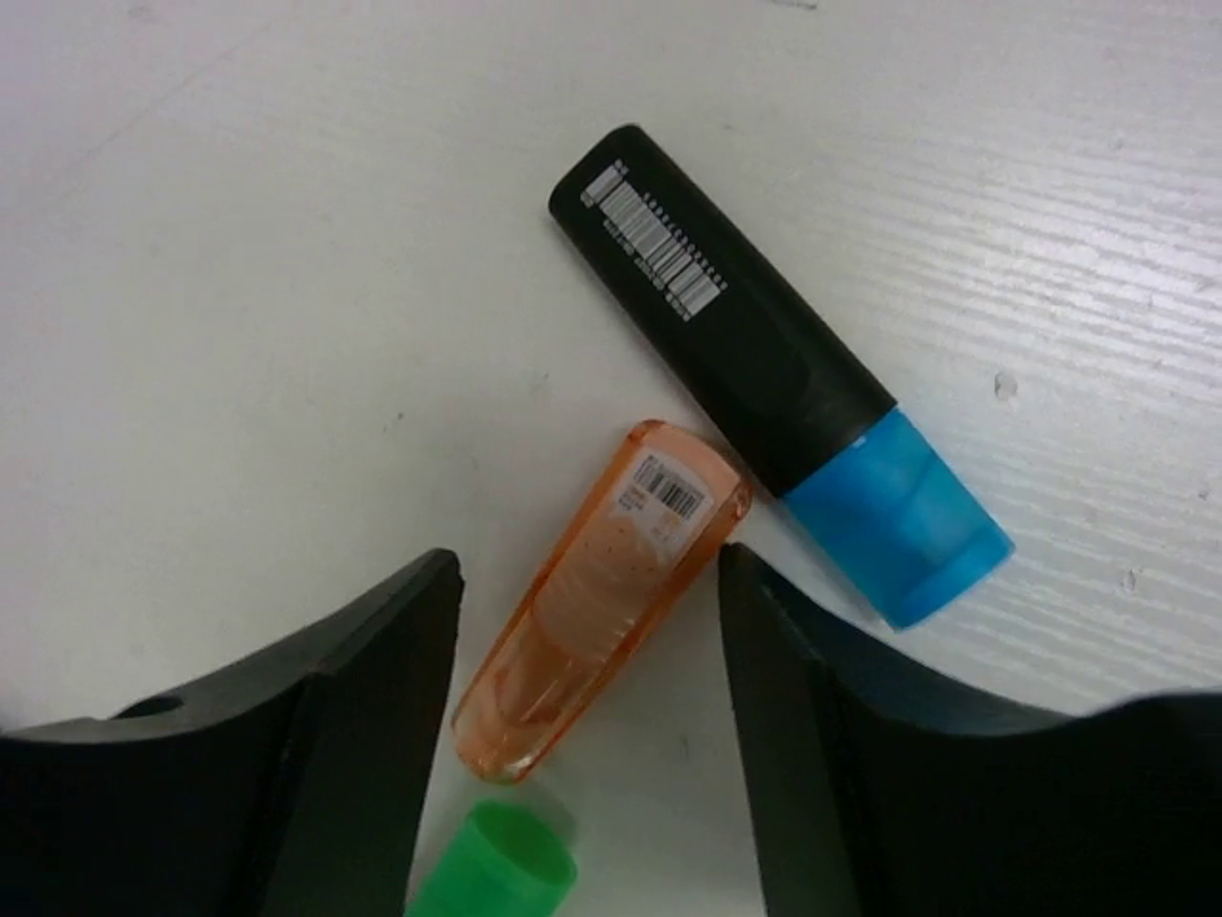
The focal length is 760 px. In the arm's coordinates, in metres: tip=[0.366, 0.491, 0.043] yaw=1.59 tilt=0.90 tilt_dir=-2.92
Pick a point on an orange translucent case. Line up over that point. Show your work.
Orange translucent case: at (600, 608)
Spot straight below the gripper: (588, 561)
Offset right in the image ≈ 0.004 m
Offset up in the image ≈ -0.008 m
Image right, in the arm's axes = (cos(yaw), sin(yaw)) = (cos(1.59), sin(1.59)) = (-0.019, 1.000)
Image up, in the arm's axes = (-sin(yaw), cos(yaw)) = (-1.000, -0.019)
Move = offset right × image right + offset up × image up = 0.004 × (-0.019, 1.000) + (-0.008) × (-1.000, -0.019) = (0.008, 0.004) m
New position = tip + move = (0.366, 0.491) + (0.008, 0.004) = (0.374, 0.495) m
Distance to move = √(0.008² + 0.004²) = 0.009 m
Lined up already (within 0.02 m)? 0.009 < 0.02, so yes
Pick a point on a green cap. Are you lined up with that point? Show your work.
Green cap: at (495, 860)
Spot straight below the gripper: (588, 561)
Offset right in the image ≈ -0.020 m
Offset up in the image ≈ -0.061 m
Image right, in the arm's axes = (cos(yaw), sin(yaw)) = (cos(1.59), sin(1.59)) = (-0.019, 1.000)
Image up, in the arm's axes = (-sin(yaw), cos(yaw)) = (-1.000, -0.019)
Move = offset right × image right + offset up × image up = -0.020 × (-0.019, 1.000) + (-0.061) × (-1.000, -0.019) = (0.061, -0.019) m
New position = tip + move = (0.366, 0.491) + (0.061, -0.019) = (0.427, 0.472) m
Distance to move = √(0.061² + (-0.019)²) = 0.064 m
Lined up (within 0.02 m)? 0.064 ≥ 0.02, so no
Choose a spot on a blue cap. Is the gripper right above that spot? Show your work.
Blue cap: at (898, 516)
Spot straight below the gripper: (588, 561)
Offset right in the image ≈ 0.057 m
Offset up in the image ≈ 0.010 m
Image right, in the arm's axes = (cos(yaw), sin(yaw)) = (cos(1.59), sin(1.59)) = (-0.019, 1.000)
Image up, in the arm's axes = (-sin(yaw), cos(yaw)) = (-1.000, -0.019)
Move = offset right × image right + offset up × image up = 0.057 × (-0.019, 1.000) + 0.010 × (-1.000, -0.019) = (-0.011, 0.057) m
New position = tip + move = (0.366, 0.491) + (-0.011, 0.057) = (0.355, 0.548) m
Distance to move = √((-0.011)² + 0.057²) = 0.058 m
Lined up (within 0.02 m)? 0.058 ≥ 0.02, so no
